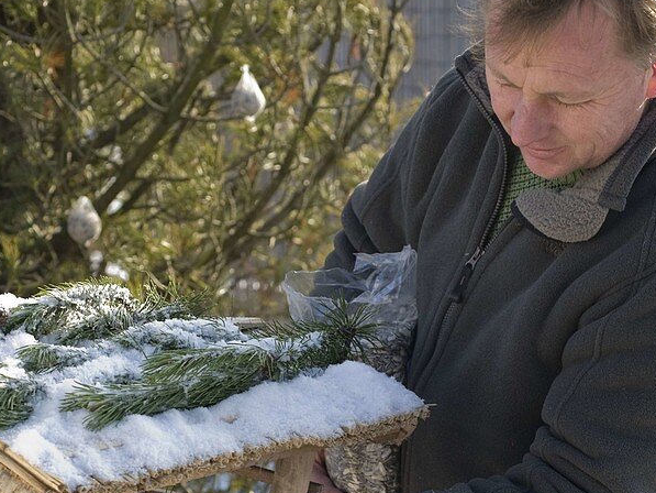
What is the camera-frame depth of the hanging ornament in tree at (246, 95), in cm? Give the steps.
Opposite edges: (248, 65), (221, 118)
Real size parallel to the image plane ≈ 13.8 cm
Apparent size = √((248 − 221)² + (118 − 65)²) = 59 px
Focal length ≈ 1210 px
Distance from the camera = focal length × real size / apparent size = 1210 × 13.8 / 59 = 283.0 cm
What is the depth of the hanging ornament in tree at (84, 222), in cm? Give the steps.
Opposite edges: (84, 196), (84, 248)
Real size parallel to the image plane ≈ 12.1 cm
Apparent size = 248 − 196 = 52 px
Distance from the camera = focal length × real size / apparent size = 1210 × 12.1 / 52 = 281.6 cm
